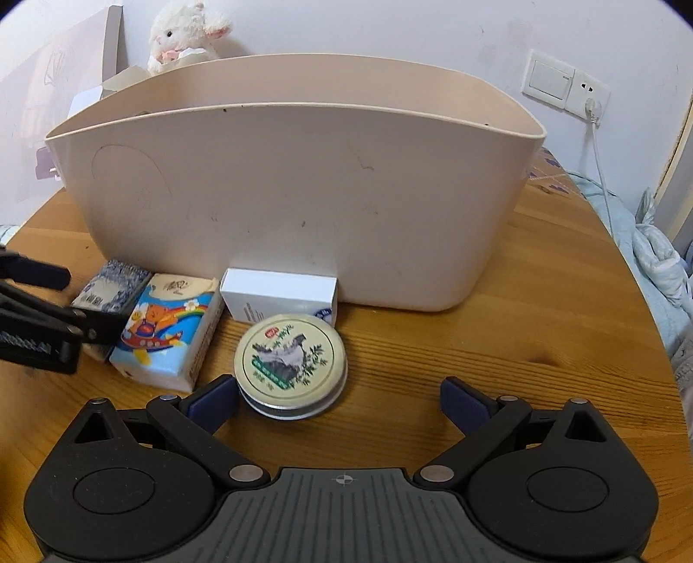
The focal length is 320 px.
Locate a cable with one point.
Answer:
(594, 130)

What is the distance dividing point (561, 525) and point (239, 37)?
671 millimetres

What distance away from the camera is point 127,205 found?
137 mm

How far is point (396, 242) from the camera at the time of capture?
13.9 centimetres

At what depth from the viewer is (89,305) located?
6.01 inches

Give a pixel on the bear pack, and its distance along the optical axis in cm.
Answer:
(166, 328), 14.7 cm

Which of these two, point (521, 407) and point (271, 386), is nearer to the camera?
point (521, 407)

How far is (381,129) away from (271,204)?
2.19 inches

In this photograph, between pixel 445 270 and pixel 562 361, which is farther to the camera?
pixel 562 361

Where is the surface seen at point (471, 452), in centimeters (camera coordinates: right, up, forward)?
(2.9, -3.4, 6.5)

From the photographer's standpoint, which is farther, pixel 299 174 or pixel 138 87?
pixel 138 87

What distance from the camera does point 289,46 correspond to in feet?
1.372

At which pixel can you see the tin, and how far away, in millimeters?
(290, 361), 143 millimeters

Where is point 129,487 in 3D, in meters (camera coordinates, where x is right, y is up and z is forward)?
(-0.041, -0.035, 0.044)

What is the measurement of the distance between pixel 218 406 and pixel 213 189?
89 mm

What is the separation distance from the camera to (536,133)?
0.113 metres

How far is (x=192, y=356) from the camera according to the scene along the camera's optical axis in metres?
0.146

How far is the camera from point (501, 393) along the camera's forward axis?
15.8 centimetres

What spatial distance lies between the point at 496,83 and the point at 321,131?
0.510m

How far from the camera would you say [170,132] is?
100 millimetres
